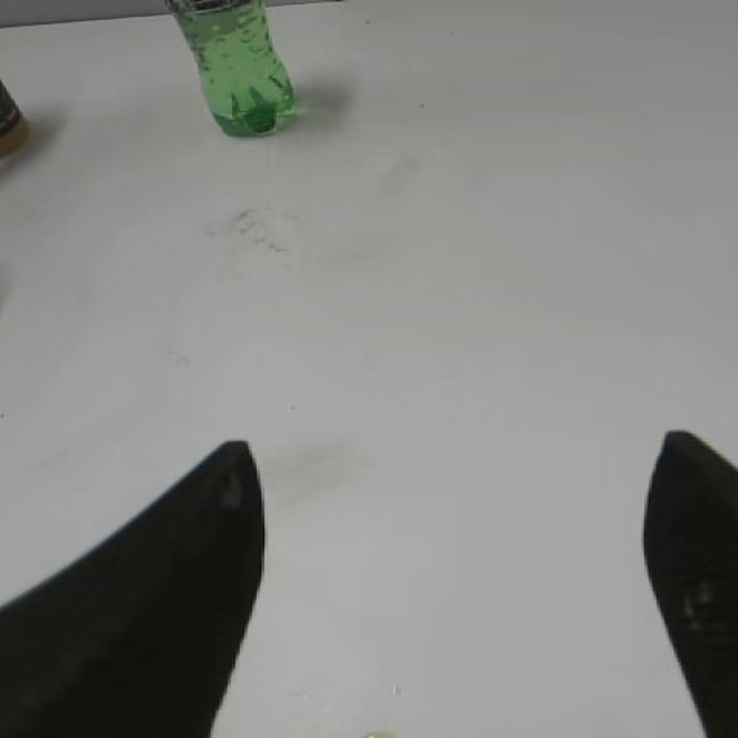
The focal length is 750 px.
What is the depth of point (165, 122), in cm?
55.1
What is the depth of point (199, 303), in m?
0.449
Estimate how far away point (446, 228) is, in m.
0.473
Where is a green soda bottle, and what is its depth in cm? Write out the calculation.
Position in the image: (248, 88)
Opposite edges: (200, 73), (273, 48)
Apparent span = √((273 - 200)² + (73 - 48)²) = 77 px
Actual span ≈ 5.0 cm
Depth = focal length × actual span / apparent span = 750 × 5.0 / 77 = 48.7 cm
